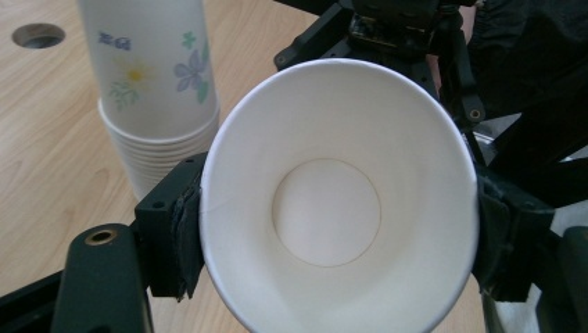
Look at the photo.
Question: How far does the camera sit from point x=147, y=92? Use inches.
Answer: 6 in.

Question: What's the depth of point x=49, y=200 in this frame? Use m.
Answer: Looks like 0.24 m.

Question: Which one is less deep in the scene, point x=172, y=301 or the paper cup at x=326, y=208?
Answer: The paper cup at x=326, y=208.

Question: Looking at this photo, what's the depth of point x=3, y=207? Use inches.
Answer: Maybe 9 in.

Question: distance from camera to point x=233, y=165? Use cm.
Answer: The depth is 9 cm.

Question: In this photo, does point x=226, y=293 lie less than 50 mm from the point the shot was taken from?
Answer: no

